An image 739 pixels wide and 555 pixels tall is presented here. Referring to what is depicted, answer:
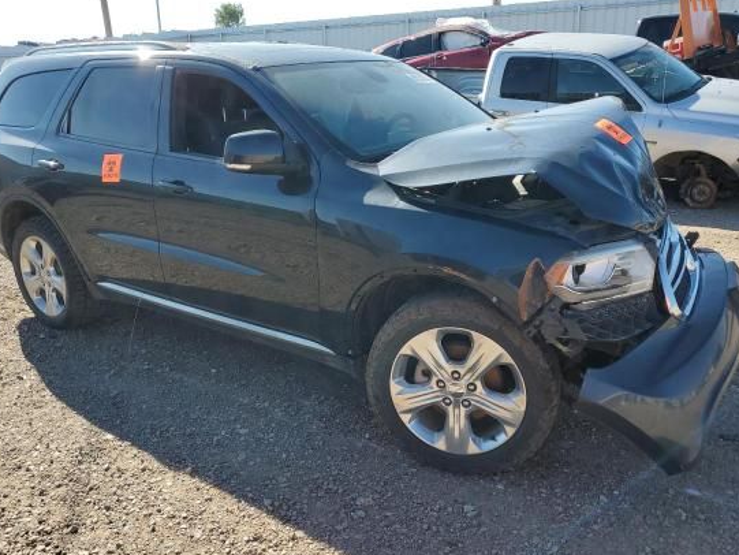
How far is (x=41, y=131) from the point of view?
13.9 ft

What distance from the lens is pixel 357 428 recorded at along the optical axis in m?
3.31

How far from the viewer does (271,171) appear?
3048 mm

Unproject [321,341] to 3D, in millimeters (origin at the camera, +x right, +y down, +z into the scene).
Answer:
(-225, 298, 3182)

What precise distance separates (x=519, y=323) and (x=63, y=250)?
306cm

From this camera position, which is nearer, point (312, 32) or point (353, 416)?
point (353, 416)

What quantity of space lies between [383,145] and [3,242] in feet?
9.66

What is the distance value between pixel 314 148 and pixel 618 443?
1909 millimetres

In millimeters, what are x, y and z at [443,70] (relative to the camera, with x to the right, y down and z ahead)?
(1064, -2990, 9825)

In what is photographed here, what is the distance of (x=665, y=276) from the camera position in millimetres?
2723

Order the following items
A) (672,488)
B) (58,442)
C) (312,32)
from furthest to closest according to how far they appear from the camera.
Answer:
(312,32) → (58,442) → (672,488)

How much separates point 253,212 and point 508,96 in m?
5.19

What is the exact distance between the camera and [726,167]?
674 centimetres

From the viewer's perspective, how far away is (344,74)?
3722mm

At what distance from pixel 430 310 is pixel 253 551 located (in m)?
1.14

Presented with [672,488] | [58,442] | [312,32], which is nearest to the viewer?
[672,488]

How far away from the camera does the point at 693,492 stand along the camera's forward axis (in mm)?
2749

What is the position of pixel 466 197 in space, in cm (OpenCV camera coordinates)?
(38, -31, 268)

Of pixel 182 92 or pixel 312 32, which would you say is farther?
pixel 312 32

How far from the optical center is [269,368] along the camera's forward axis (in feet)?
12.9

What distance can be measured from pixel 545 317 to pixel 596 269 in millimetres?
257

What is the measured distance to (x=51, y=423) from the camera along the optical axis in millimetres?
3448

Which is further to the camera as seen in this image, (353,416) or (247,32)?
(247,32)
